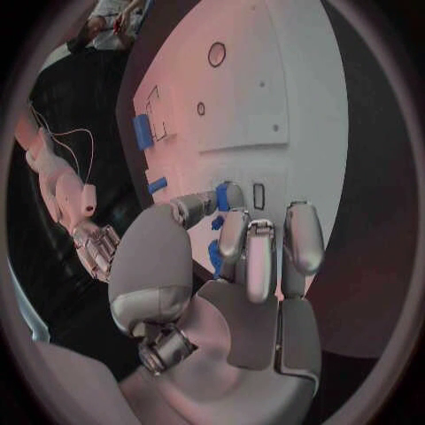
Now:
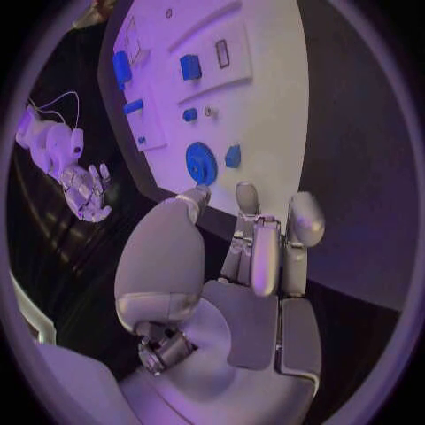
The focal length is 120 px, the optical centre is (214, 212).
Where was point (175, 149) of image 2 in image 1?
[198, 232]
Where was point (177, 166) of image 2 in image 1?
[197, 244]
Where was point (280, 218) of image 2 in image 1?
hidden
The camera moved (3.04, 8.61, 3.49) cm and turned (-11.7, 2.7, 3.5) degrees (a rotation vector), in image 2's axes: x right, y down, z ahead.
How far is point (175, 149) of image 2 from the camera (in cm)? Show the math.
In image 1: (198, 232)
Lens distortion: too large to triangulate
Depth ≈ 22.0 cm
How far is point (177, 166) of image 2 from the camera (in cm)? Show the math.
In image 1: (197, 244)
Lens distortion: too large to triangulate
Depth ≈ 25.0 cm
